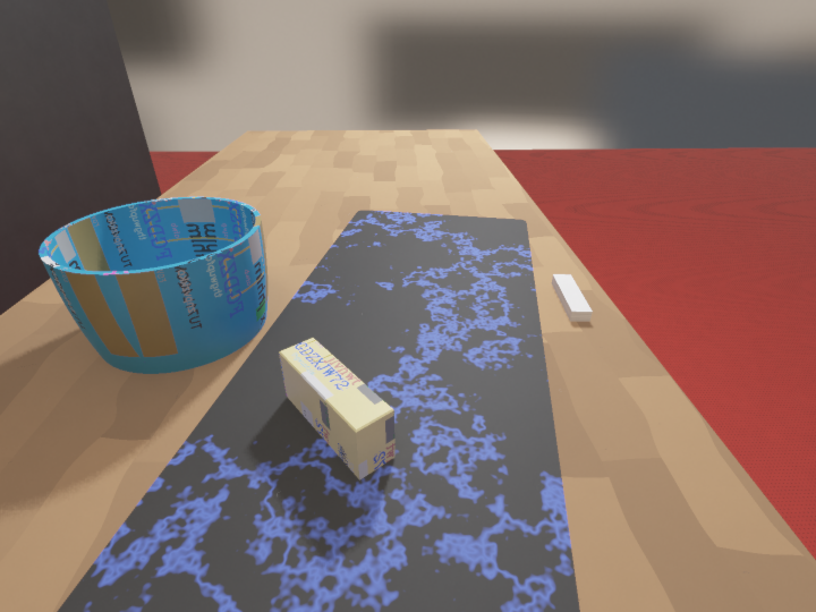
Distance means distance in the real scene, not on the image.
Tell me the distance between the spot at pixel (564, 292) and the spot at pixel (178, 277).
28.8 cm
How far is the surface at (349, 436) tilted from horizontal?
90 deg
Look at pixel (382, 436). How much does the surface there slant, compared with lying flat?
90 deg
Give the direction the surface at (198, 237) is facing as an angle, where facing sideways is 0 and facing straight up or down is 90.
5 deg
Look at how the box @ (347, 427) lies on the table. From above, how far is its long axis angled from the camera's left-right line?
50 deg
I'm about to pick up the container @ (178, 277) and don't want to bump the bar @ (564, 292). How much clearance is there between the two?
23.5 cm
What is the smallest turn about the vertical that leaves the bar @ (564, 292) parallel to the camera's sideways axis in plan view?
88 deg
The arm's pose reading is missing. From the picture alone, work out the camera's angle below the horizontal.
32 deg
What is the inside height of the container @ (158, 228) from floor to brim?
7.5 cm
